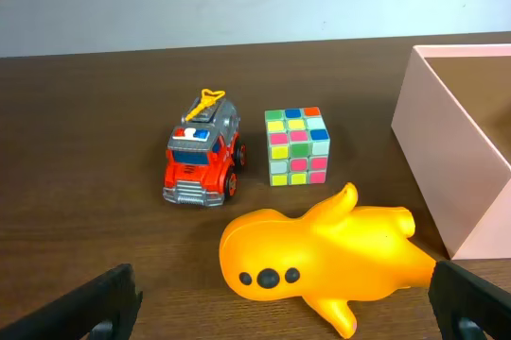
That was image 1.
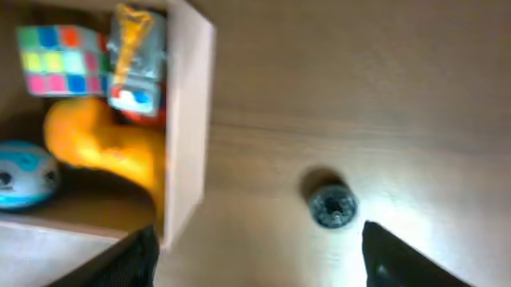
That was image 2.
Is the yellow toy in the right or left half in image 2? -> left
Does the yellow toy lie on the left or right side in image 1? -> right
